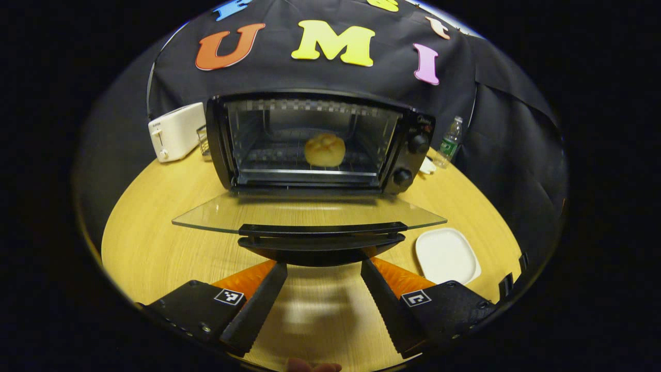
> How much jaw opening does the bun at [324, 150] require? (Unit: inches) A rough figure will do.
Somewhere near 3 in.
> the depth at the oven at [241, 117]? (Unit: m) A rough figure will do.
0.22 m or so.
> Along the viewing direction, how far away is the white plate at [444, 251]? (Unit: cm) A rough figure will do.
I'd estimate 21 cm.
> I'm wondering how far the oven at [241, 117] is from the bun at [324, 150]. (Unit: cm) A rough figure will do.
Just about 16 cm.
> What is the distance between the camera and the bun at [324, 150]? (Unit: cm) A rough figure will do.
Somewhere near 27 cm.
